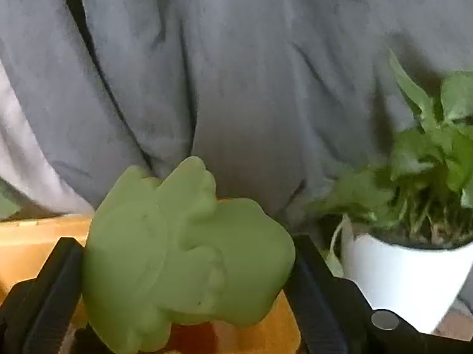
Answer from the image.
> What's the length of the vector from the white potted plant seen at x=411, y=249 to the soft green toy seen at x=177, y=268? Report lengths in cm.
About 24.0 cm
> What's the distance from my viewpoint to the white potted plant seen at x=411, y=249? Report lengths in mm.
About 250 mm
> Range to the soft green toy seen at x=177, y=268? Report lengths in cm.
About 9.3 cm
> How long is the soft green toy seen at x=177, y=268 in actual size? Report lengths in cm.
About 5.8 cm
